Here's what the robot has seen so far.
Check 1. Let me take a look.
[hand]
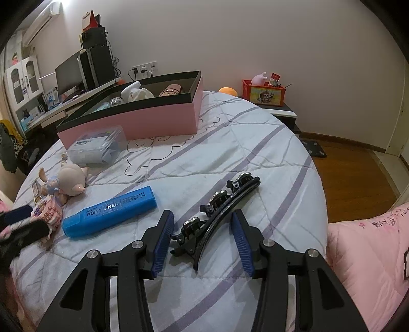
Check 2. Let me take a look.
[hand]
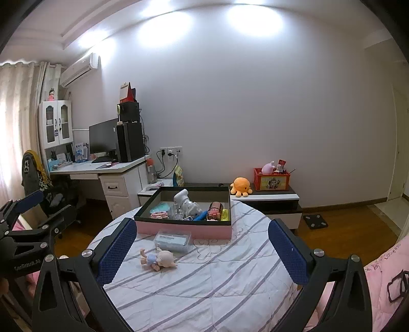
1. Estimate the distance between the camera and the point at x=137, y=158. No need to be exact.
1481 mm.
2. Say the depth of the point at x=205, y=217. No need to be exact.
476 mm.
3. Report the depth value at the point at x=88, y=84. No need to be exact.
1535 mm.
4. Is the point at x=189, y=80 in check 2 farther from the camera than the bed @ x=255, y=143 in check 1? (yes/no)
Yes.
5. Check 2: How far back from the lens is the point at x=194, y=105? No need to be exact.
1439 mm.
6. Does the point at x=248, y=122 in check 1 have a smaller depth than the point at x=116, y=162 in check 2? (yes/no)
Yes.
